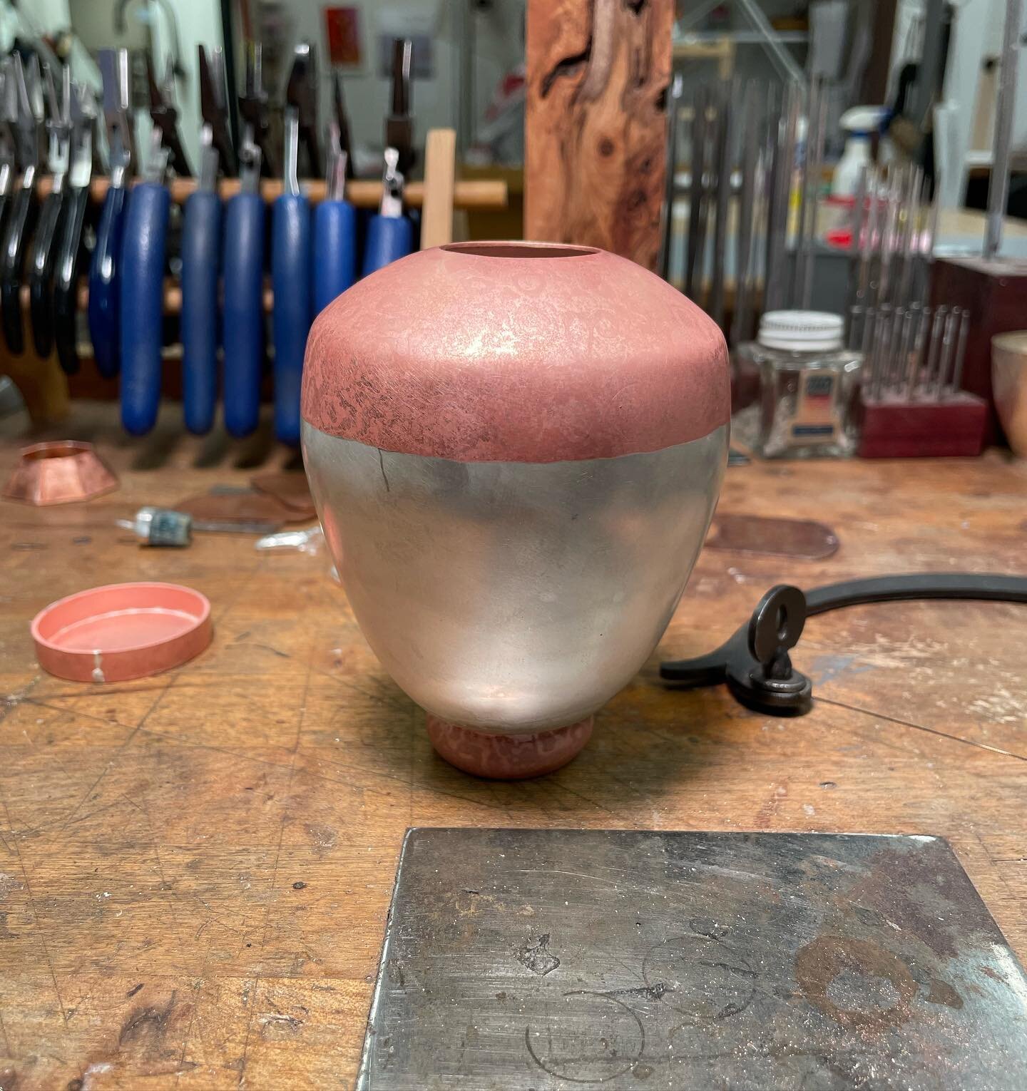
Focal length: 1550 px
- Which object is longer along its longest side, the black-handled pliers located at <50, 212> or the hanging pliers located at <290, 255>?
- the hanging pliers
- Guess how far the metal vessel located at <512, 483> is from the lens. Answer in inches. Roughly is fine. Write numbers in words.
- fifteen inches
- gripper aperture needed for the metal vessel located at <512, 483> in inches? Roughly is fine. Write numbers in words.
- four inches
